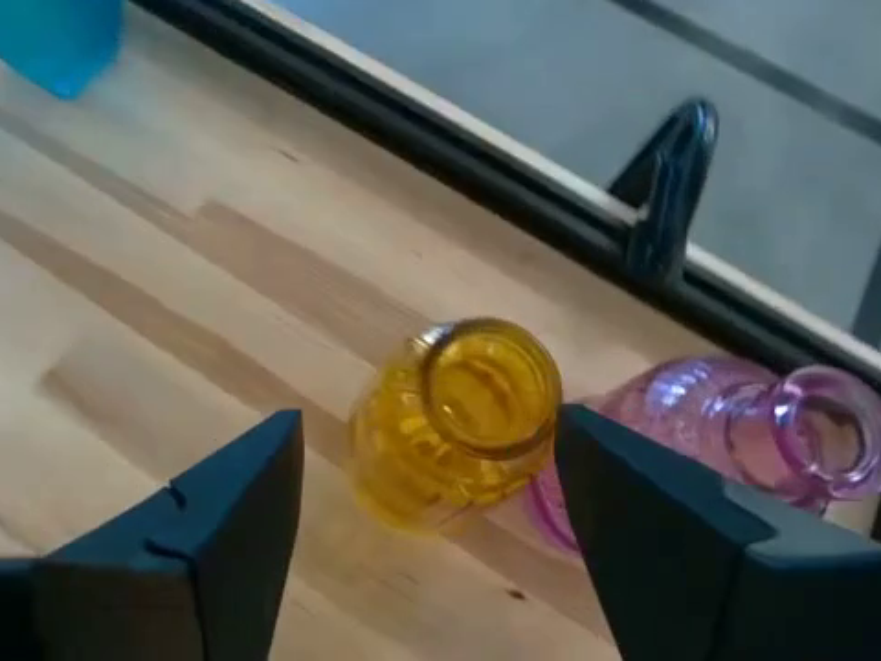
**Seen from the wrist camera, is moving the yellow vase located at (456, 412) toward the pink vase located at (793, 434) a move to the right or to the left?**
Right

**Should the gripper move down or up in the image if it needs to close in on the pink vase located at (793, 434)?**
Down

**Would 3 cm of travel straight ahead put the fingertips short of the yellow vase located at (456, 412)? Reply YES or NO.**
YES

